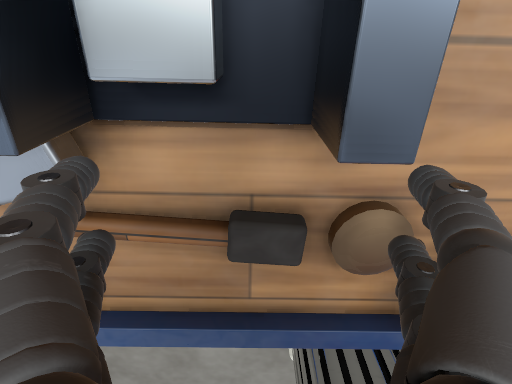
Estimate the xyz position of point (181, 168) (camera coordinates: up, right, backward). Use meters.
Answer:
(0.021, -0.065, -0.258)

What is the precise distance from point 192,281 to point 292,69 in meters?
0.233

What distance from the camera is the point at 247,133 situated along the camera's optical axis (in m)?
0.244

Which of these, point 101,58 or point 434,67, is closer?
point 434,67

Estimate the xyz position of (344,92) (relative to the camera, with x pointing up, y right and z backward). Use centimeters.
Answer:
(4.7, 4.2, -14.0)

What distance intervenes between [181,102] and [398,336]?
32.3 centimetres

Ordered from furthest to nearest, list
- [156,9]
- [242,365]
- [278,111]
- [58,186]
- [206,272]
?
[242,365], [206,272], [278,111], [156,9], [58,186]

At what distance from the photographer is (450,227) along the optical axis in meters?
0.084

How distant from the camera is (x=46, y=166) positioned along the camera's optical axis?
0.219 meters

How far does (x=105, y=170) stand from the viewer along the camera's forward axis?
10.16 inches

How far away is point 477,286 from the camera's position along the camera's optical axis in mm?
57

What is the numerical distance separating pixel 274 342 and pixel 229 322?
0.178 feet

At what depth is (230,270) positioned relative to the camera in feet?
1.016

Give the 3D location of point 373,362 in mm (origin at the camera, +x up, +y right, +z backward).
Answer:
(-320, 220, -552)

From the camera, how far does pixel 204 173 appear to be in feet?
0.852

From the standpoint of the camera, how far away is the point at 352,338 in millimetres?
321

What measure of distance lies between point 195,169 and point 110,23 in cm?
12.8

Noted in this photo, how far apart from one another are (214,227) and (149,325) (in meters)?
0.146

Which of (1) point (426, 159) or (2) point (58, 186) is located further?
(1) point (426, 159)

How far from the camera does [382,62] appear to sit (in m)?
0.128

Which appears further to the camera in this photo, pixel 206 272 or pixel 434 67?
pixel 206 272

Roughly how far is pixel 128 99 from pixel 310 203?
17.4cm

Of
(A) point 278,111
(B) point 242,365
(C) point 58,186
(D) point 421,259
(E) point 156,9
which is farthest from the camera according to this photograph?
(B) point 242,365
